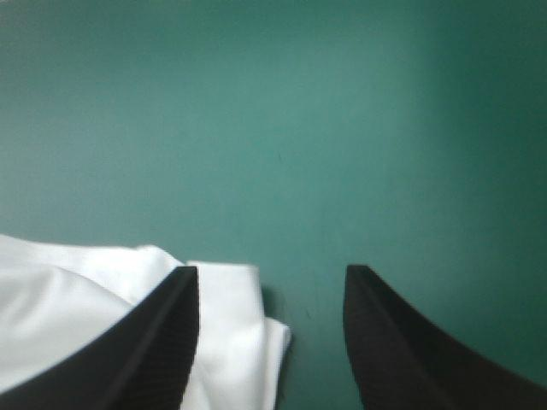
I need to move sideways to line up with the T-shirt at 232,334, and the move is 17 millimetres left.
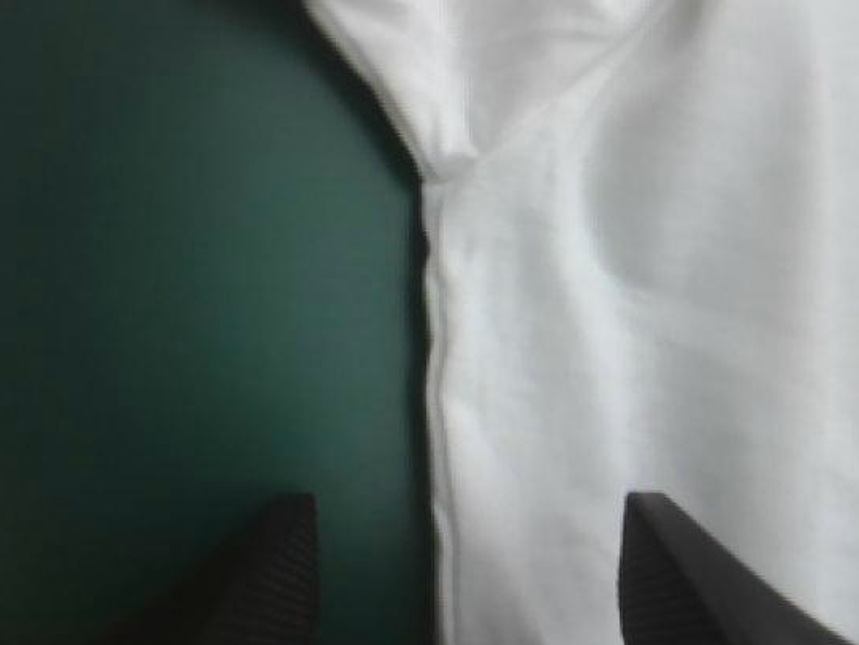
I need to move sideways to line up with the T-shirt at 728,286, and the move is 52 millimetres right.
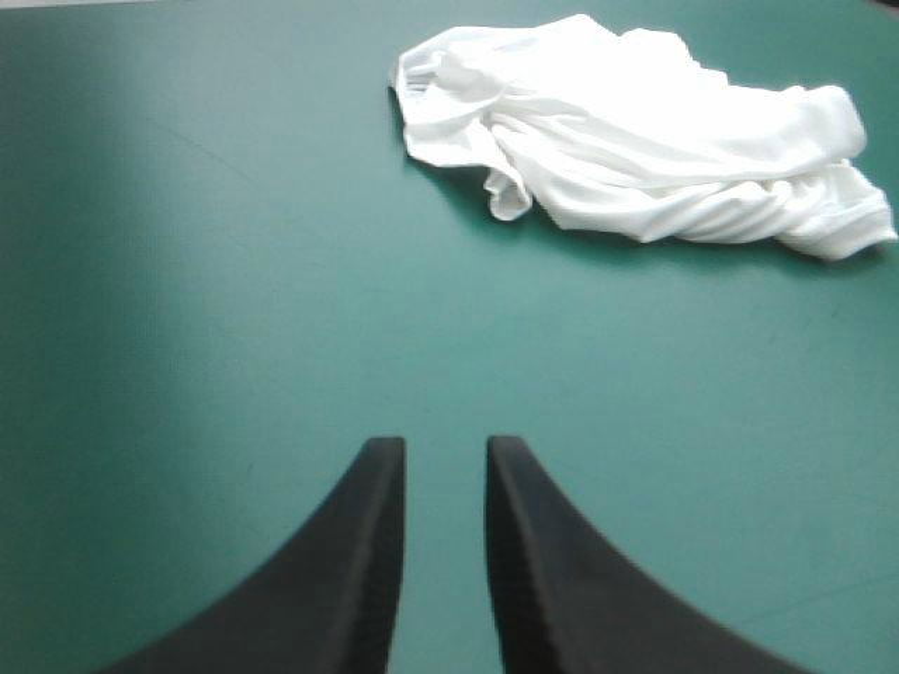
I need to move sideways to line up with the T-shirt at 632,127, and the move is 133 millimetres right.
